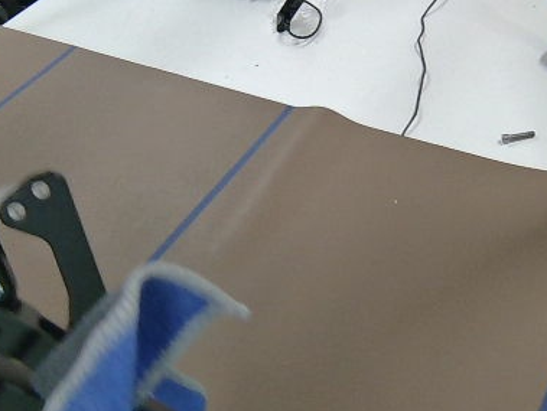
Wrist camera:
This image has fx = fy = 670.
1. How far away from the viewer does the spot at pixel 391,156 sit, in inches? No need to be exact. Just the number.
29
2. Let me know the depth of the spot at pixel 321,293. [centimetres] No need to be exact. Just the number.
62
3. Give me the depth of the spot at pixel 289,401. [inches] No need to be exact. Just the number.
22
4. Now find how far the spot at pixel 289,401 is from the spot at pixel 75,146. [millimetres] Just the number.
464
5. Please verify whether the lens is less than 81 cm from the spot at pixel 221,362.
yes
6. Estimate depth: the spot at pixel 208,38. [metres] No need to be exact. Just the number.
1.18
